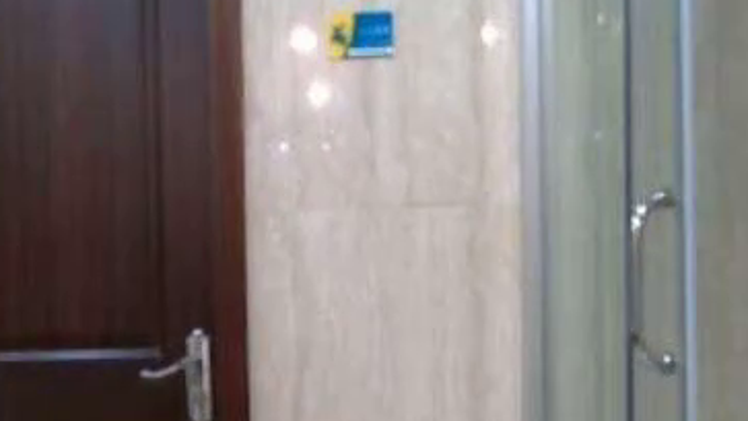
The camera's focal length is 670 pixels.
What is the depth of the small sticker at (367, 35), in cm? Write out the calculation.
Actual size ≈ 12.5 cm
Opposite edges: (328, 35), (394, 35)
Size in pixels = 394 - 328 = 66 px
Distance from the camera = focal length · actual size / size in pixels = 670 · 12.5 / 66 = 126.9 cm
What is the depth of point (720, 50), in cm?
115.3
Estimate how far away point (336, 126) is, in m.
1.276
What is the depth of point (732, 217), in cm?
116.0
